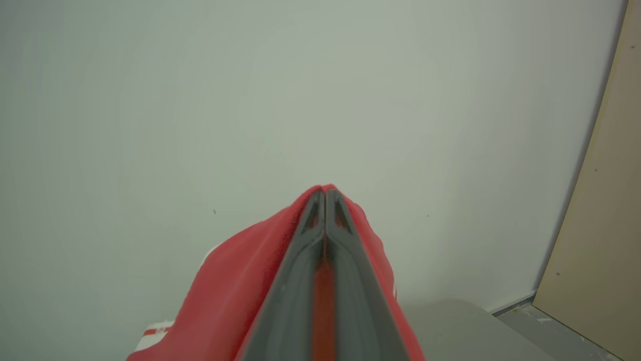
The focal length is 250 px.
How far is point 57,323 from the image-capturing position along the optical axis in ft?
1.296

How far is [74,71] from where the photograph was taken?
343mm

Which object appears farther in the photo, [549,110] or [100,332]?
[549,110]

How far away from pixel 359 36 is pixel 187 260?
0.573 meters

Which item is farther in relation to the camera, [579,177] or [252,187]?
[579,177]

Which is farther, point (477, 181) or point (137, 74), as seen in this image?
point (477, 181)

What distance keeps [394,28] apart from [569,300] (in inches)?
54.96

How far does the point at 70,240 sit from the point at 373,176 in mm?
602

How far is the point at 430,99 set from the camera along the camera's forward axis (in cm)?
60.0

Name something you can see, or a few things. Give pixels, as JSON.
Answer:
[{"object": "beige panel", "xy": [595, 225]}]

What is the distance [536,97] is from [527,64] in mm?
122

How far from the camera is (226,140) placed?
447 mm

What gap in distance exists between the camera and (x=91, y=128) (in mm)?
367

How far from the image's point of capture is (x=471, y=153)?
2.309 feet

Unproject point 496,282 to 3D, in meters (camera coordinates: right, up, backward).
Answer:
(0.702, -0.361, -0.932)

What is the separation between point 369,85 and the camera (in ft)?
1.730

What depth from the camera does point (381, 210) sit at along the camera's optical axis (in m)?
0.627

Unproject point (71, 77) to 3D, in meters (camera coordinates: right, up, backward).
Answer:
(-0.380, 0.174, -0.343)
